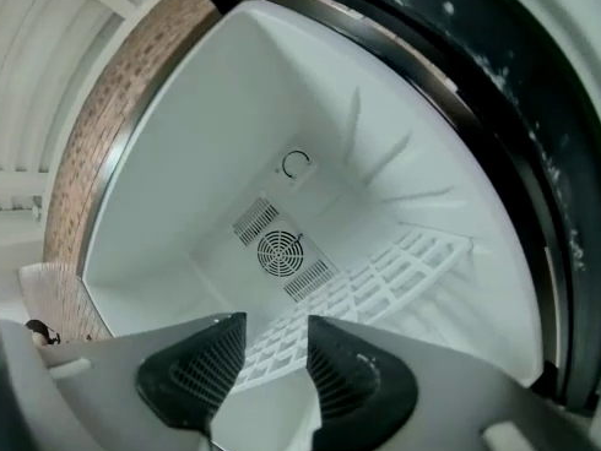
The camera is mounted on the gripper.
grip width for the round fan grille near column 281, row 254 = 0.077 metres
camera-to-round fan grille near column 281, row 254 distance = 0.313 metres
